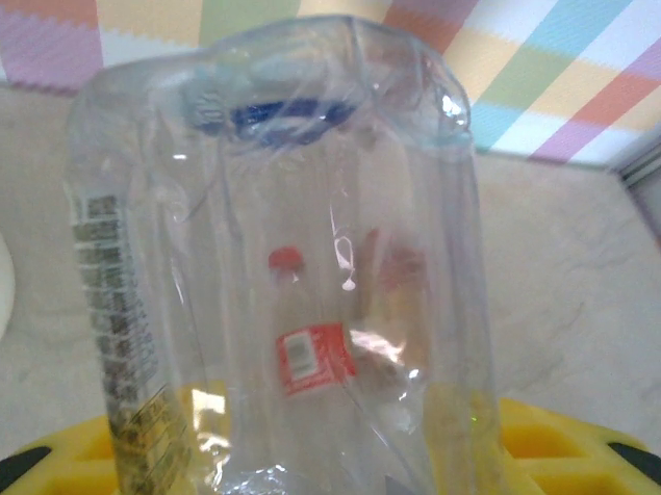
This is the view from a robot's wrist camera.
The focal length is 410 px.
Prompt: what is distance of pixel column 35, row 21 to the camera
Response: 35.5 cm or so.

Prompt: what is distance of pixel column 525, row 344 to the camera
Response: 47.3 cm or so.

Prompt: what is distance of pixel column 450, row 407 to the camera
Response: 7.8 cm or so.

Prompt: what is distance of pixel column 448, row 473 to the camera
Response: 7.7 cm or so.

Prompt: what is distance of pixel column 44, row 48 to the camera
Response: 37.7 cm or so.

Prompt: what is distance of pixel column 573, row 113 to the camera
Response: 59.5 cm or so.

